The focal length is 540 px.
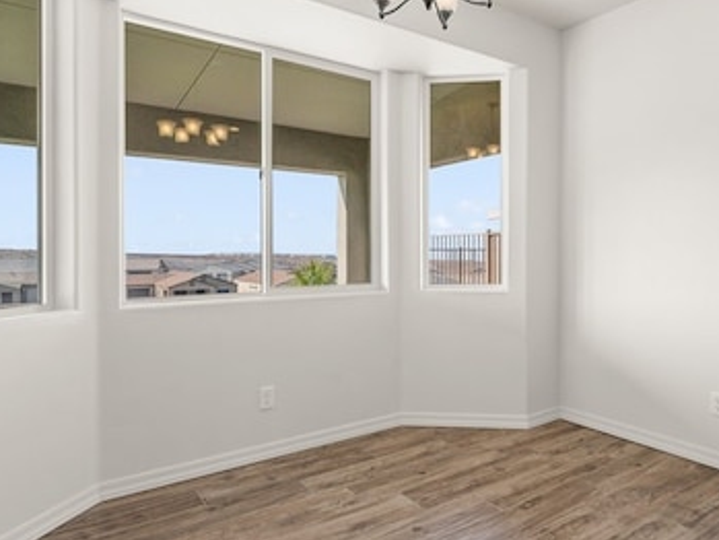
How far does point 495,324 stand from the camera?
3648 millimetres

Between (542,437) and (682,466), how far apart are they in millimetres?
876

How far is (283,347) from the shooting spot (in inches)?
135

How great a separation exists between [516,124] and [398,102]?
85 cm

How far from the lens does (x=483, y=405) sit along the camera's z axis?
3.68 meters

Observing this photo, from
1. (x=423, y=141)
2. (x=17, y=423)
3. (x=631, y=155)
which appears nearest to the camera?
(x=17, y=423)

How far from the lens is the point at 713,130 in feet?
8.94

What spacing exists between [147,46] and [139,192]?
0.81m

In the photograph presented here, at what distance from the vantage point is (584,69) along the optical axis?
3536 mm

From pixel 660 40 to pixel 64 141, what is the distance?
10.9 ft

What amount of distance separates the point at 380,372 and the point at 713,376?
2.12m

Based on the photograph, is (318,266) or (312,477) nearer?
(312,477)

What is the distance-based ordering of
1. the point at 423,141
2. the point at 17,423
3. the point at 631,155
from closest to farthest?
1. the point at 17,423
2. the point at 631,155
3. the point at 423,141

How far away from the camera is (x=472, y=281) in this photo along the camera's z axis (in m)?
3.80

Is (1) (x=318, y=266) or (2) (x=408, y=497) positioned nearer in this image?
(2) (x=408, y=497)

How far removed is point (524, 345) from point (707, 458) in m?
1.31

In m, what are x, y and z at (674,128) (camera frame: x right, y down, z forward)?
(1.90, -0.86, 2.94)

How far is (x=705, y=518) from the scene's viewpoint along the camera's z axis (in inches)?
86.9

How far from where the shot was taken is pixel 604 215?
3.40m

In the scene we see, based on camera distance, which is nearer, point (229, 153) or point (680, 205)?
point (680, 205)

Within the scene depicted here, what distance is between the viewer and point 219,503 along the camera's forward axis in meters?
2.83

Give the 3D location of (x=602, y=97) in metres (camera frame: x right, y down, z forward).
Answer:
(1.66, -1.18, 3.40)

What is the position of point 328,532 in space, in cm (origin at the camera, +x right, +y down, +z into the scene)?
(-11, 115, 244)
